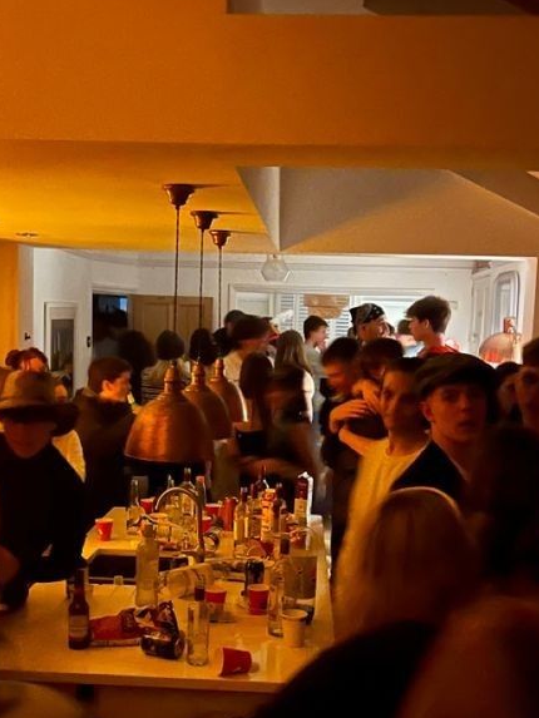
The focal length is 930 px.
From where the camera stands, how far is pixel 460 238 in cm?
610

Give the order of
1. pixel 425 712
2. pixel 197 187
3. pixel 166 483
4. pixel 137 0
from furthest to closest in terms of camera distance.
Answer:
1. pixel 166 483
2. pixel 197 187
3. pixel 137 0
4. pixel 425 712

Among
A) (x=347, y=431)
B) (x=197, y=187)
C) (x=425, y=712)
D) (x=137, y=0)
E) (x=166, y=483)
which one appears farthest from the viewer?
(x=166, y=483)

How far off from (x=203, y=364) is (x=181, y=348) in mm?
148

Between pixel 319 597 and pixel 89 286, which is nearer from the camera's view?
pixel 319 597

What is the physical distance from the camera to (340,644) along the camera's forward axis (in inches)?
40.9

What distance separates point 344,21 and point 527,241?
3820 mm

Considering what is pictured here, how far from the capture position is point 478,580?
1444mm

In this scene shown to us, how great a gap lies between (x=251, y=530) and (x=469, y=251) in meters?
2.65

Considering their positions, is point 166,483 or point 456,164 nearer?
point 456,164

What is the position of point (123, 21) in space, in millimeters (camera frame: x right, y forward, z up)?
(-393, 2562, 901)

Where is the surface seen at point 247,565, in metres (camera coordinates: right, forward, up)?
(-0.09, 3.68, -0.83)

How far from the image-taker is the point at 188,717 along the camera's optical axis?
284 cm

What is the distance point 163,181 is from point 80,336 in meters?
6.73

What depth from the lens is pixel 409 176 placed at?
613 cm

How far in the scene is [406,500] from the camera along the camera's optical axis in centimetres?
152

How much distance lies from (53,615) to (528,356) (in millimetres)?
1961

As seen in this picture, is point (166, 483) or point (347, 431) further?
point (166, 483)

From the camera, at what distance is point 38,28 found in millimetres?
2572

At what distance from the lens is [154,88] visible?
8.40 ft

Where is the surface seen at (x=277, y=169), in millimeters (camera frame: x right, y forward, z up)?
(47, 5596, 1112)

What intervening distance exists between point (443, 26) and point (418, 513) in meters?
1.58

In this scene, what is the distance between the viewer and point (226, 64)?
2551mm
